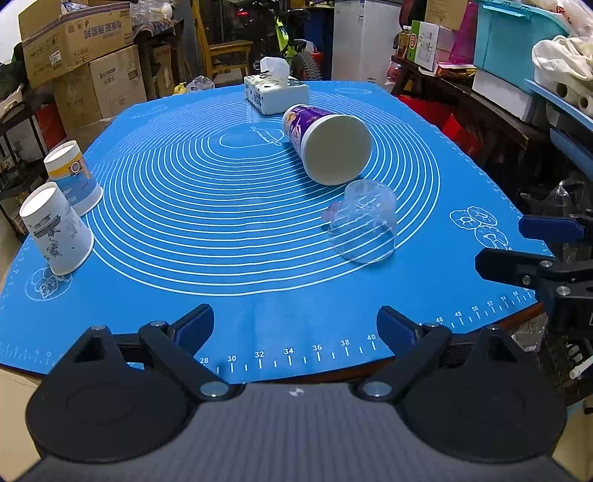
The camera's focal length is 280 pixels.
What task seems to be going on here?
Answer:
The gripper seems to be about to handle or sort the cups on the table, though it isn't holding anything yet.
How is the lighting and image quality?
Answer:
Well lit and mostly clear.
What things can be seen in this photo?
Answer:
A blue mat holds several cups and a tissue box, with cardboard boxes, a chair and other household clutter around the table.
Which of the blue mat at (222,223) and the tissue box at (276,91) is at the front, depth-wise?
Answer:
The blue mat.
